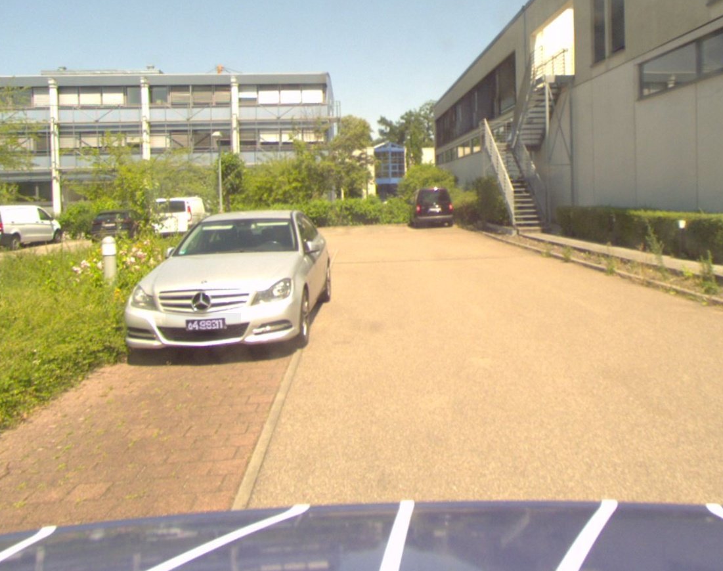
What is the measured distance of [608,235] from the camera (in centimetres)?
1439

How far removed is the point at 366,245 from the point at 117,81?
2813 cm

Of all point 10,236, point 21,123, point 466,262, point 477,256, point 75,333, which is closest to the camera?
point 75,333

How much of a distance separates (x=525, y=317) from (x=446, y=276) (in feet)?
14.3

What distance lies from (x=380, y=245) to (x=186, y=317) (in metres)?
15.0

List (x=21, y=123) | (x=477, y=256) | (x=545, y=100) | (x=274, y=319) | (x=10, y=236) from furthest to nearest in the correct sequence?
(x=21, y=123) > (x=10, y=236) > (x=545, y=100) > (x=477, y=256) > (x=274, y=319)

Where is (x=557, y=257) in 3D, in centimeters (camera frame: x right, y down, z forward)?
(478, -69, 1416)

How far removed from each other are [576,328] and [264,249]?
4597mm

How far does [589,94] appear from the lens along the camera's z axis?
17.8m

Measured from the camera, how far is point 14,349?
563cm

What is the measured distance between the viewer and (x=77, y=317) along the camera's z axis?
6871 mm

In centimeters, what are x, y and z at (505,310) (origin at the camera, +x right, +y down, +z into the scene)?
(209, 34, 857)

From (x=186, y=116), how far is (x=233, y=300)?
38.2 m

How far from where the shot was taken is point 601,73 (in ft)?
54.6

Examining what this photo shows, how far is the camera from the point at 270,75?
40.2 metres

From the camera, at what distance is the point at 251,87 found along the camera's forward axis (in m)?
40.7

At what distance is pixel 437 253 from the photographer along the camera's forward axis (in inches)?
672

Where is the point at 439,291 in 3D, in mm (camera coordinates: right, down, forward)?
(1413, 71, 10532)

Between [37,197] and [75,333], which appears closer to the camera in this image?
[75,333]

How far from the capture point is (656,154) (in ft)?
45.7

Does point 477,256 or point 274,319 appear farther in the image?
point 477,256

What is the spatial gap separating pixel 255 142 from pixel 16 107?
16109mm
